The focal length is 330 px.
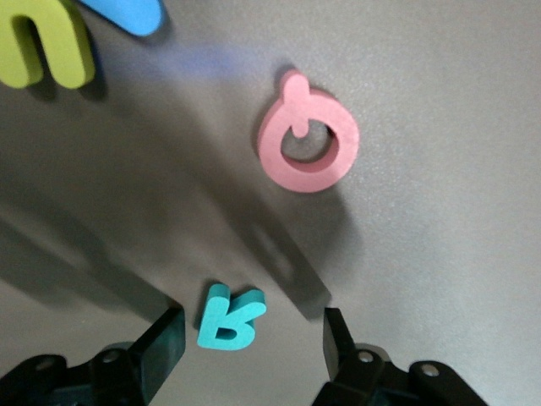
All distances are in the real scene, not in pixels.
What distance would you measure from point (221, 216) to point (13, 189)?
0.232 feet

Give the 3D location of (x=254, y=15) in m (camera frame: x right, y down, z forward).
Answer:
(-0.005, -0.054, 0.091)

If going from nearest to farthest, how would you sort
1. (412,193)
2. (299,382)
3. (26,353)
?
(412,193)
(26,353)
(299,382)

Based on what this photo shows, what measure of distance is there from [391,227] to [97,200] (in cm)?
11.3

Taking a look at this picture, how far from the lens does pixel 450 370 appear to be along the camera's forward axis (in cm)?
10.4

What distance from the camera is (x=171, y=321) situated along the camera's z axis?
0.140 metres

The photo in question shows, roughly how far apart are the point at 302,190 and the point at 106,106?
67 mm

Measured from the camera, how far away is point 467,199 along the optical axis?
0.427ft

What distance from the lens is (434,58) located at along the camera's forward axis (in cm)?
10.2

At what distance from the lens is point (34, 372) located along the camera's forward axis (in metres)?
0.099

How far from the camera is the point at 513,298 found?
16.4cm

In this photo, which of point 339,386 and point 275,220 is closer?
point 339,386

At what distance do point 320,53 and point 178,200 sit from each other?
0.224ft

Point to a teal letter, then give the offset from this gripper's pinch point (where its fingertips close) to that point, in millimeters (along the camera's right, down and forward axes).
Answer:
[230,318], offset (-8, -14, -23)

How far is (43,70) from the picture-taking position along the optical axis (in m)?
0.093

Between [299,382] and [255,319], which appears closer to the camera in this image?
[255,319]

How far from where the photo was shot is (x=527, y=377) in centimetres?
20.1

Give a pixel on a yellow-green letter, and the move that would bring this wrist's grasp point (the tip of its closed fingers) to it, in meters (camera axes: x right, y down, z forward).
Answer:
[45, 46], offset (-0.049, -0.104, -0.080)

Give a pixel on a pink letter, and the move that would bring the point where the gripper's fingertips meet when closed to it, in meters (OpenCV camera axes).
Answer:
[308, 142], offset (0.023, -0.084, -0.052)

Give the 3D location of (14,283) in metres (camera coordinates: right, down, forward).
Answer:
(-0.104, 0.031, 0.131)
